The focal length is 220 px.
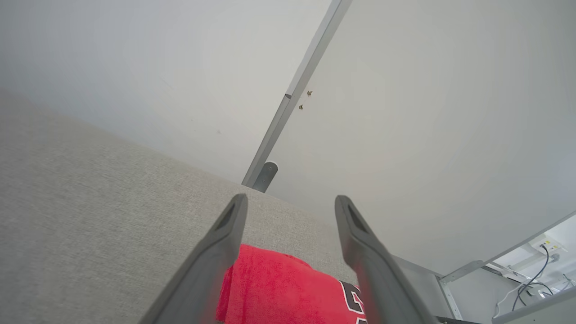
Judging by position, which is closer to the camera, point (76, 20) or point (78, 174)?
point (78, 174)

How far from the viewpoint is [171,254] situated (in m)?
0.228

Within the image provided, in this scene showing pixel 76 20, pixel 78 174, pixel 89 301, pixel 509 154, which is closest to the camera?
pixel 89 301

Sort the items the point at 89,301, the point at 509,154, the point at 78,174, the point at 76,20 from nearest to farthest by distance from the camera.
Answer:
the point at 89,301
the point at 78,174
the point at 76,20
the point at 509,154

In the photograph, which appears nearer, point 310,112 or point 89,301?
point 89,301

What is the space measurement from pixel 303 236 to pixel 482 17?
1.699 feet

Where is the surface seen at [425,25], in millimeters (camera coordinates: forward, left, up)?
(403, -259, 257)

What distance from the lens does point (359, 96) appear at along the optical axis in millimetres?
495

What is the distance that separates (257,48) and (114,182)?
32.1 centimetres

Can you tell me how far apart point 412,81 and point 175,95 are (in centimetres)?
50.8

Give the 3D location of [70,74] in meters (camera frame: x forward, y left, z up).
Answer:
(0.442, 0.453, 0.186)

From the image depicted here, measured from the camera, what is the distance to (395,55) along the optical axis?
436 millimetres

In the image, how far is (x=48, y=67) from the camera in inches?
17.05

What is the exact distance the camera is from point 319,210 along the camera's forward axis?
740mm

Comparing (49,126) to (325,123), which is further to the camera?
(325,123)

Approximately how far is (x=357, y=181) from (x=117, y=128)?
633 mm

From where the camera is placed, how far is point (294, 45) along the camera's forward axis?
0.406 meters

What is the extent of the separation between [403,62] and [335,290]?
439 millimetres

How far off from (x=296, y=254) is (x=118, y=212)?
222 millimetres

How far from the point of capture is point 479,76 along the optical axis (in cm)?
45.4

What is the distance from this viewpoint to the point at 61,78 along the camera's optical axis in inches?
17.59

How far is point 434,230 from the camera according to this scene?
749 millimetres

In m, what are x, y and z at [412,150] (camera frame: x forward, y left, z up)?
(0.569, -0.324, 0.031)
